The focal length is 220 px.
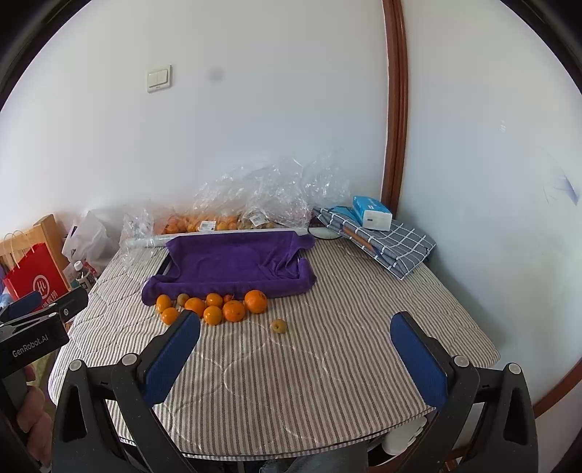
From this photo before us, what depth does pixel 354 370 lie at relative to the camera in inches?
11.63

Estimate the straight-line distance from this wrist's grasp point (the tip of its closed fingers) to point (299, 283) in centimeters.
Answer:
30.0

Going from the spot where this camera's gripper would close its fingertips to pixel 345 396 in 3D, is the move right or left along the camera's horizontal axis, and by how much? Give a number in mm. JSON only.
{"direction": "right", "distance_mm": 69}

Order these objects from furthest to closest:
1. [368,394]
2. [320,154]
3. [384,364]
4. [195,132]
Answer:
[320,154]
[195,132]
[384,364]
[368,394]

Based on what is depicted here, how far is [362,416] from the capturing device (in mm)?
230

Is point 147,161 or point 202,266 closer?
point 202,266

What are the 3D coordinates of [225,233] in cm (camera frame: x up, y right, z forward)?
(3.8, -18.6, 57.8)

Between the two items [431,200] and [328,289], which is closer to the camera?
[328,289]

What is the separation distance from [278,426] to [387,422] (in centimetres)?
14.7

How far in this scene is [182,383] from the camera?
260mm

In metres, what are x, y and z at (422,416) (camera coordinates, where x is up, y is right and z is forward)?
(-0.244, 0.183, 0.215)

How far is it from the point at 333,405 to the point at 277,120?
2.381 ft

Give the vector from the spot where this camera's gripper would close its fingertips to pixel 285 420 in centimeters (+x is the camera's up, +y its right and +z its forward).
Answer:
(-18.9, -1.4, 10.0)

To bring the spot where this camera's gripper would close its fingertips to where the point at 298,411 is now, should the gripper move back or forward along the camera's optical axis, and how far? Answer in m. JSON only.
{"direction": "forward", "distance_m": 0.112}

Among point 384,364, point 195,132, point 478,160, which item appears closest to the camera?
point 384,364

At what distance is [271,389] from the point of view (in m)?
0.269

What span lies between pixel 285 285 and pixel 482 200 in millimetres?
505

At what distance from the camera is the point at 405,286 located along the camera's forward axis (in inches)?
18.12

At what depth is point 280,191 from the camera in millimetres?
658

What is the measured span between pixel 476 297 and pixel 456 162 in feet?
1.176

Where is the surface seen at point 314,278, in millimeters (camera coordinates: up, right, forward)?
(-66, 40, 471)

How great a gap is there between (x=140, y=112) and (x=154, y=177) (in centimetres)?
23.7

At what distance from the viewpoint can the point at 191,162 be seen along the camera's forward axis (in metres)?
0.631

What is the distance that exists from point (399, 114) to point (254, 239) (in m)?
0.653

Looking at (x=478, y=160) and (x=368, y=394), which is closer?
(x=368, y=394)

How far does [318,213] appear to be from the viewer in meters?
0.643

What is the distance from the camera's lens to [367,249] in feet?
1.759
